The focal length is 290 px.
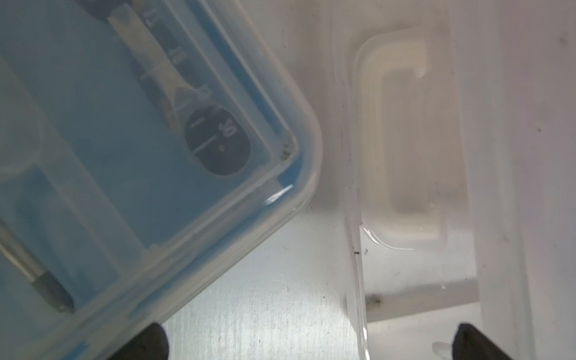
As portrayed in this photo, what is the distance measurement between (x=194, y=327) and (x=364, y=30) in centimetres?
22.5

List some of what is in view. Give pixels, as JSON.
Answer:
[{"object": "closed light blue plastic toolbox", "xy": [77, 142]}]

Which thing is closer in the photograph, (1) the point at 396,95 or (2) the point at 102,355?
(2) the point at 102,355

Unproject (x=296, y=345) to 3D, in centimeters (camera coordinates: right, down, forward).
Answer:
(0.7, 10.7, 20.2)

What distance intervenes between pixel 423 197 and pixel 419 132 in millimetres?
46

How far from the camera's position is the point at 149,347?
89mm

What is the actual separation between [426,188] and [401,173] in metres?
0.023

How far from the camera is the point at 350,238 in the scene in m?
0.207

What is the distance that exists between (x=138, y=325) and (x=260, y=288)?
0.072m

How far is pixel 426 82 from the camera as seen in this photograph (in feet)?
0.701

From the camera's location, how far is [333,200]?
0.206m

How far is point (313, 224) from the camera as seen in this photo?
0.205 metres

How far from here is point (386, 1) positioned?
20.9 cm

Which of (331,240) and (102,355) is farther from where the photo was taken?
(331,240)

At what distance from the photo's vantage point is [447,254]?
0.216 meters

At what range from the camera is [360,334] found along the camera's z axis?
20.7 centimetres

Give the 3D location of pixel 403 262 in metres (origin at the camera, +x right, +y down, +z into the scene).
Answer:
(0.087, 0.058, 0.212)

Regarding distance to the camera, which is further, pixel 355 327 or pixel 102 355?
pixel 355 327
